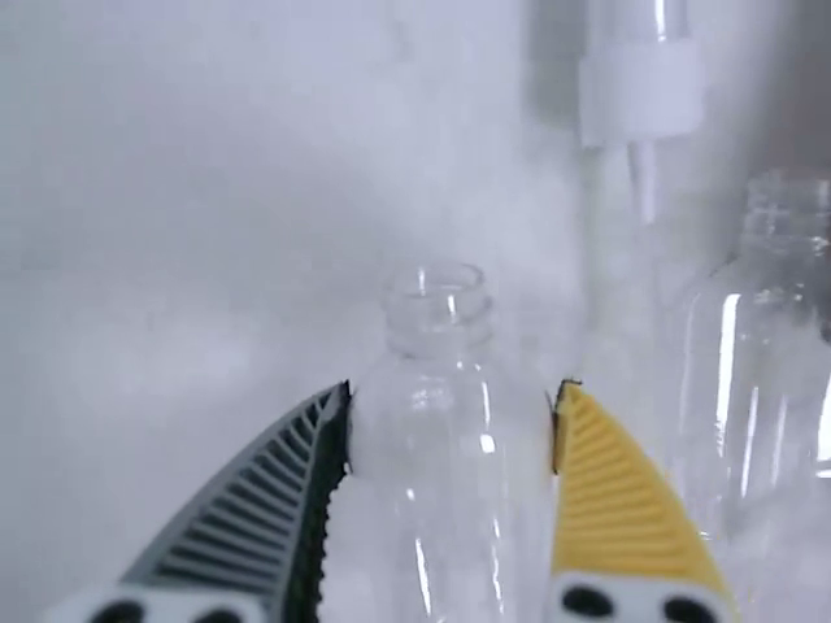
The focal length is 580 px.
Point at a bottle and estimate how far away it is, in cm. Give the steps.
Location: (451, 434)
Edge pixels: (349, 445), (550, 441)
Size in pixels = √((550 - 349)² + (445 - 441)²) = 201 px
True size ≈ 4.4 cm
Depth = focal length · true size / size in pixels = 580 · 4.4 / 201 = 12.7 cm
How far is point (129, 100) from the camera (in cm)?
13.1
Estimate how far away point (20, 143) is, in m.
0.135
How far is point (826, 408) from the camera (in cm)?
15.6
